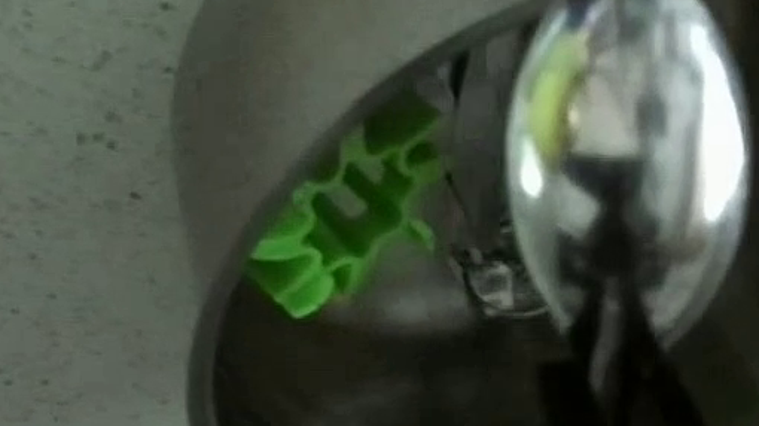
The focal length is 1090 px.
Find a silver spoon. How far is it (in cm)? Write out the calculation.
Location: (627, 151)
Opposite edges: (506, 151), (747, 151)
Size in pixels = 747 − 506 = 241 px
True size ≈ 3.4 cm
Depth = focal length × true size ÷ size in pixels = 1090 × 3.4 ÷ 241 = 15.4 cm
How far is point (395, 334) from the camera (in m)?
0.349
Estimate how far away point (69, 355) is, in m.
0.333
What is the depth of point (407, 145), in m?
0.259
